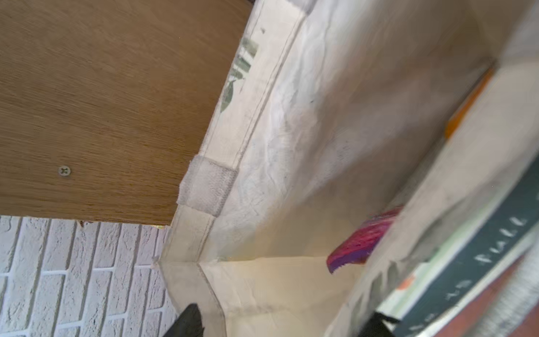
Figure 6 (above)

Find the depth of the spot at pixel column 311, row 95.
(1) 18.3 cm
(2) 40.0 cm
1
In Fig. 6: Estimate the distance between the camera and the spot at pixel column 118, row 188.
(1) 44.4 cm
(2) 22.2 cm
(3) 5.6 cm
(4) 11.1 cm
2
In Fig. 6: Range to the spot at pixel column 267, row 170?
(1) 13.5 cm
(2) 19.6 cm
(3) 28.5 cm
2
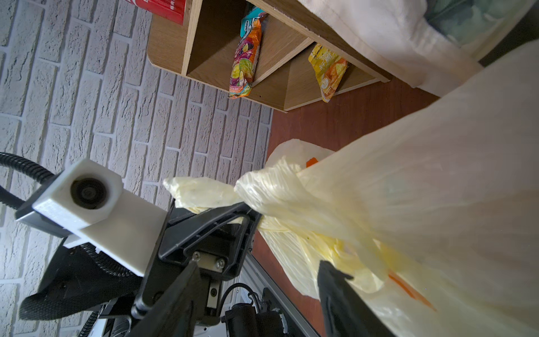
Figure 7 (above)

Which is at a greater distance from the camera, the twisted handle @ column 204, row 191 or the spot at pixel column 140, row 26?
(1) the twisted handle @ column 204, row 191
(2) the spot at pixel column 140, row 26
2
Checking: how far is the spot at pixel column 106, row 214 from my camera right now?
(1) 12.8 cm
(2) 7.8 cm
1
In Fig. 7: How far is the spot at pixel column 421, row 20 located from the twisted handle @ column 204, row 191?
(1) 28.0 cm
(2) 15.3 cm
2
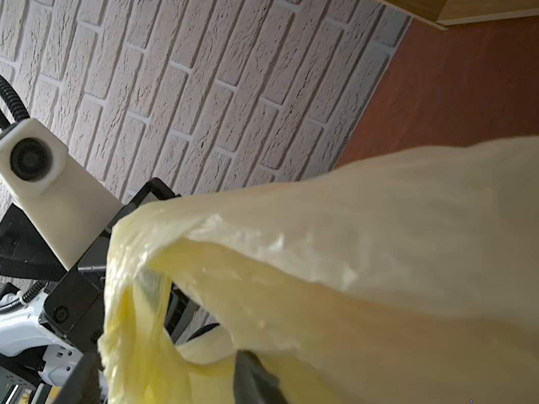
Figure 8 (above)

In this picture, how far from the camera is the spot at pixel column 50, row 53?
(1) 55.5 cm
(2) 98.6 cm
1
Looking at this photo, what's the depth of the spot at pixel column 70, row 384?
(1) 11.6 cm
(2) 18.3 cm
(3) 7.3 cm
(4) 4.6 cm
3
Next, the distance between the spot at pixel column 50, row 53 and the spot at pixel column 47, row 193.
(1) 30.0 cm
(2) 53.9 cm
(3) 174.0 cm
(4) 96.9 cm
2
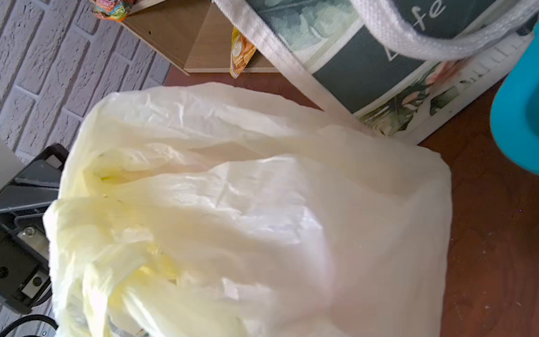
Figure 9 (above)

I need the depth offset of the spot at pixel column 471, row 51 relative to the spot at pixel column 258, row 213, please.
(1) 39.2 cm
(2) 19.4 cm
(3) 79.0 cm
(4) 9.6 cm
4
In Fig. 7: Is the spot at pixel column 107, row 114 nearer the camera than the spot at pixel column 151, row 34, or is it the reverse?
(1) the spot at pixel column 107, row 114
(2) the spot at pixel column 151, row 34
2
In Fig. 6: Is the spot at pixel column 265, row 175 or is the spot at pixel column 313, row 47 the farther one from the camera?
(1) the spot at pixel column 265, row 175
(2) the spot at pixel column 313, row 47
1
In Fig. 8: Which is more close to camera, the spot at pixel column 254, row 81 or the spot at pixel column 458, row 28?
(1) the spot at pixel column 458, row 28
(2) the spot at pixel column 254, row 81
1
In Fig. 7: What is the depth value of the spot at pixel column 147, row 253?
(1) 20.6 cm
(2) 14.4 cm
2
